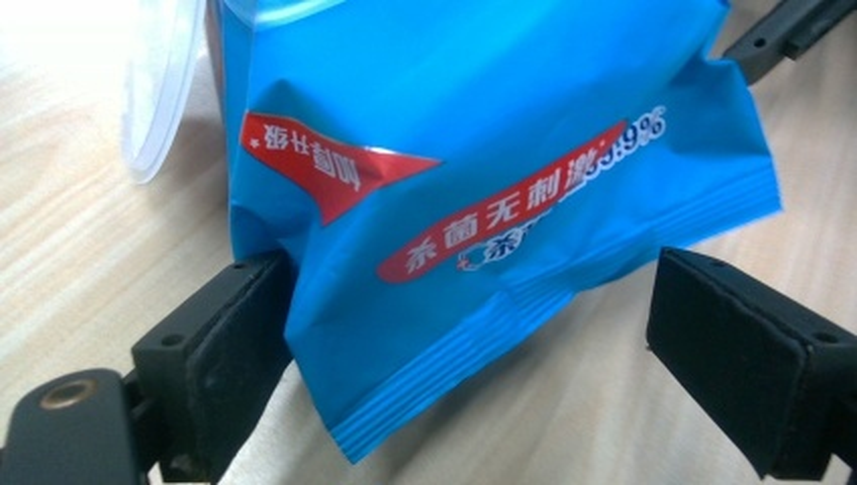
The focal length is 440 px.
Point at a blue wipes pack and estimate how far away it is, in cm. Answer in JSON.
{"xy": [484, 146], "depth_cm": 6.8}
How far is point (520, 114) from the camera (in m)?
0.069
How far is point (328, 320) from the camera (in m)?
0.075
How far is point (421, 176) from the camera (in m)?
0.066
